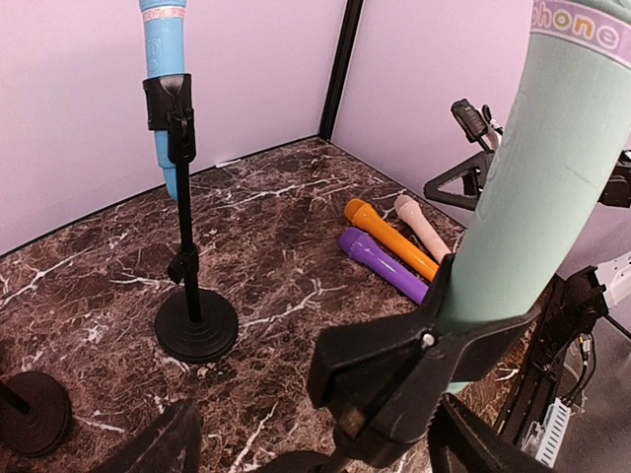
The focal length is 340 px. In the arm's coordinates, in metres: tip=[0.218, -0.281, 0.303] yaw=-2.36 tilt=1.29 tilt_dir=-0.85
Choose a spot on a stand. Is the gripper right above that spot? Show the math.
Stand: at (195, 320)
Going straight down, the gripper lands at: (315, 416)
Error right in the picture ≈ -0.098 m
Error up in the picture ≈ 0.203 m
Picture right, in the arm's axes = (cos(yaw), sin(yaw)) = (cos(-2.36), sin(-2.36)) = (-0.710, -0.704)
Picture up, in the arm's axes = (-sin(yaw), cos(yaw)) = (0.704, -0.710)
Move = error right × picture right + error up × picture up = -0.098 × (-0.710, -0.704) + 0.203 × (0.704, -0.710) = (0.212, -0.075) m
Target = tip + move = (0.218, -0.281) + (0.212, -0.075) = (0.430, -0.356) m
Length of the move = √(0.212² + (-0.075)²) = 0.225 m
Lined up (within 0.02 m)? 0.225 ≥ 0.02, so no
